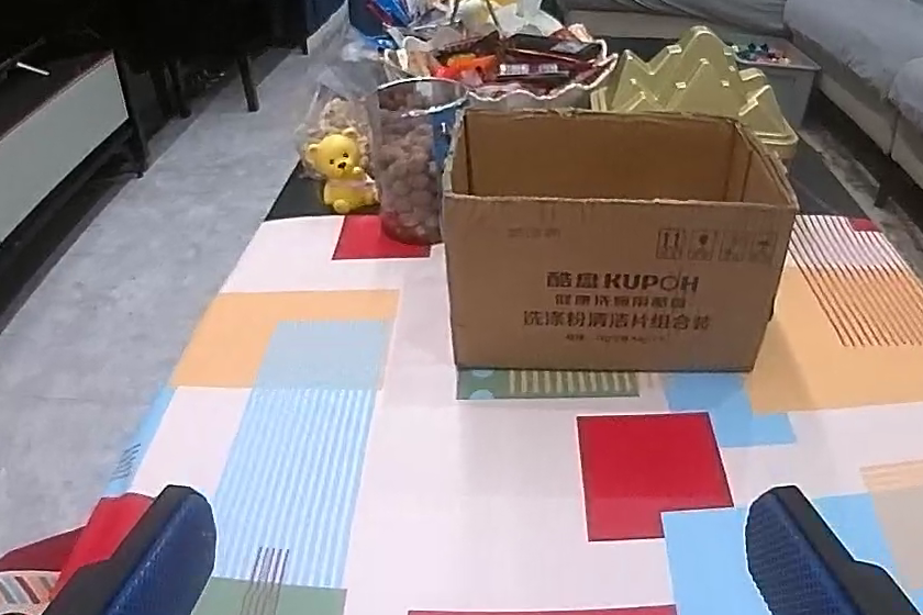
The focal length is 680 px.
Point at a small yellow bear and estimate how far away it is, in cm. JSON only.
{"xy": [337, 158], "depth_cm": 68.9}
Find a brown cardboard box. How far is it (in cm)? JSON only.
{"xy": [600, 237], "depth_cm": 42.7}
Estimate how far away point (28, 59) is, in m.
1.50
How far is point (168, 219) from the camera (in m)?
1.60
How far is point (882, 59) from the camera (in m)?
1.34
